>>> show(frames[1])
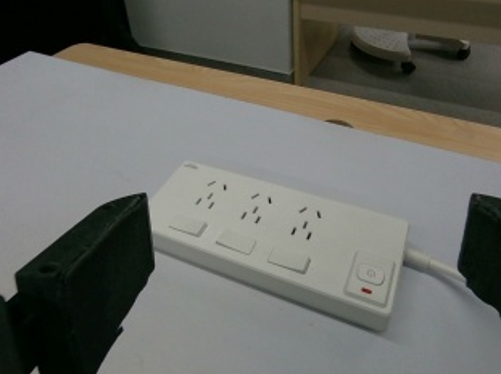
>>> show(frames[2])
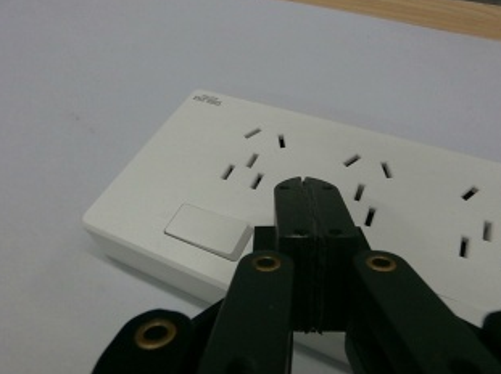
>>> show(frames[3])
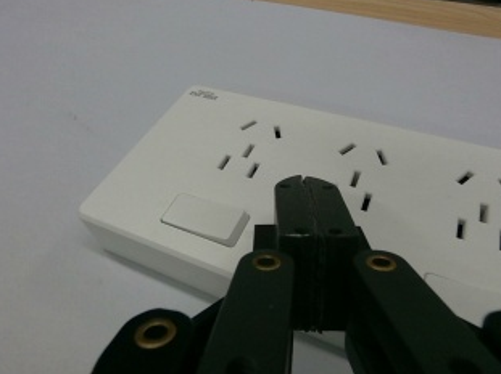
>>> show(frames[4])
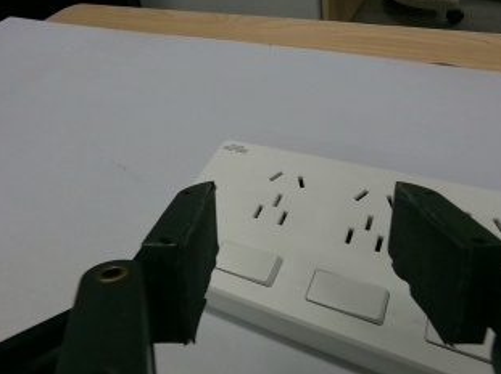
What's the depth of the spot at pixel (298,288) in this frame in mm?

137

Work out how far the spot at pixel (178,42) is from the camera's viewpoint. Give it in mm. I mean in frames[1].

1734

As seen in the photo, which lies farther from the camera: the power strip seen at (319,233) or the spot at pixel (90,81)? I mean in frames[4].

spot at pixel (90,81)

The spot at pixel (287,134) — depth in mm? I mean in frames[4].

235

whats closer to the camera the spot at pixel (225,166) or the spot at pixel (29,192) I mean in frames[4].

spot at pixel (225,166)

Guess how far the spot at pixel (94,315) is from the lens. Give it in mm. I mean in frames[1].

69

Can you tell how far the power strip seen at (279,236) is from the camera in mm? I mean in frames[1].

271

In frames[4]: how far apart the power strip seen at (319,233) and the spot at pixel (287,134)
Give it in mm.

101

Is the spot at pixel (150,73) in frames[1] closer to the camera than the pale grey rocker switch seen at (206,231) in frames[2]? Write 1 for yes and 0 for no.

0

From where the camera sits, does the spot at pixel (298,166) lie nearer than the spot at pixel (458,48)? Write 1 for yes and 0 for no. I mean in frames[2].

1

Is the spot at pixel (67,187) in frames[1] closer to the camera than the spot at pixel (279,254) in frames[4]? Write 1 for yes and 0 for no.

0

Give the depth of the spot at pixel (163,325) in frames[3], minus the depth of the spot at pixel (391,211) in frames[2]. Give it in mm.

-60

